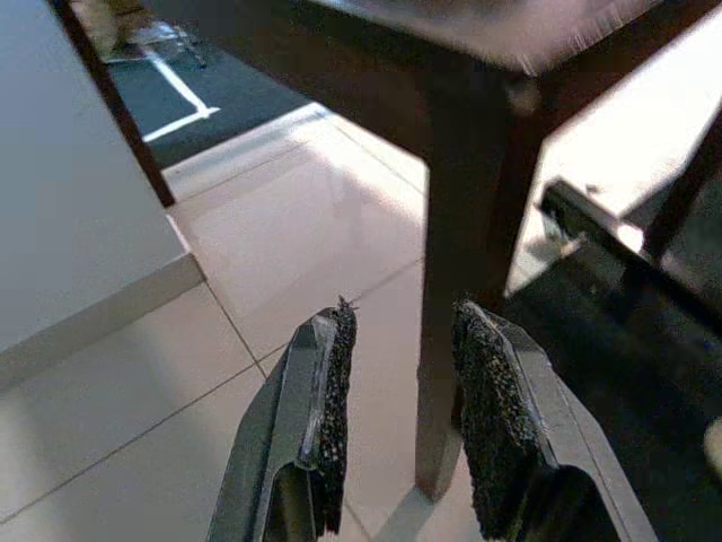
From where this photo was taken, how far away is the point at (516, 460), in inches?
roughly 2.8in
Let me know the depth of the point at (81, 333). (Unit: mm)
roughly 905mm
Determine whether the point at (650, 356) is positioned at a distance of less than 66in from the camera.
yes
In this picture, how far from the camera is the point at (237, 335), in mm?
roughly 1049mm
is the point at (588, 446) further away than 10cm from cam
no
